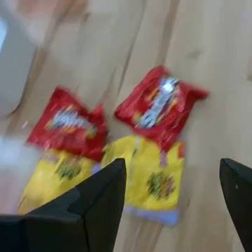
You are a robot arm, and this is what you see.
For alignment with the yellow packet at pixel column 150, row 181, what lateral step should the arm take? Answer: I'd say 1.3 centimetres to the left.
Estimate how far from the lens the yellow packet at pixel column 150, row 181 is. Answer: About 20.0 centimetres from the camera.
